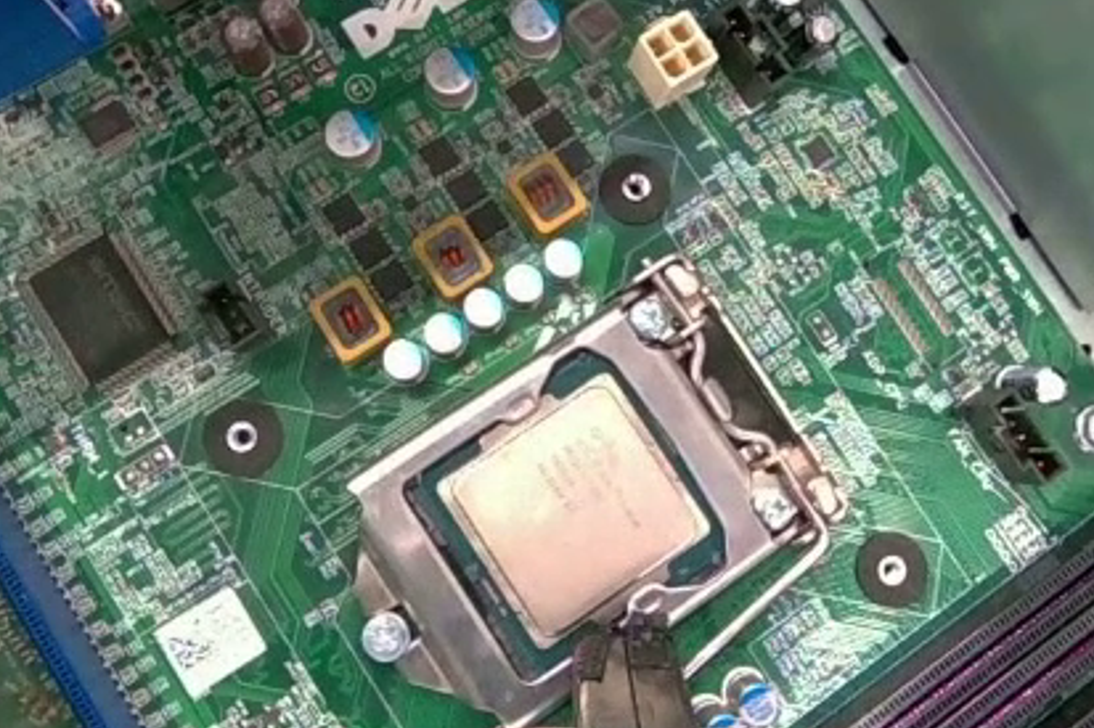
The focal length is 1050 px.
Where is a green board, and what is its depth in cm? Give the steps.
Position in the image: (851, 258)
Edges: (64, 585), (740, 101)
Span in the image = sqrt((740 - 64)^2 + (585 - 101)^2) = 831 px
Actual span: about 13.5 cm
Depth = focal length * actual span / span in the image = 1050 * 13.5 / 831 = 17.1 cm
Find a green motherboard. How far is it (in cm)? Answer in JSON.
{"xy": [168, 178], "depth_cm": 17.2}
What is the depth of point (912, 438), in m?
0.177
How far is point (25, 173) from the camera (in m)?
0.170
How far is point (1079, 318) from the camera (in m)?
0.193
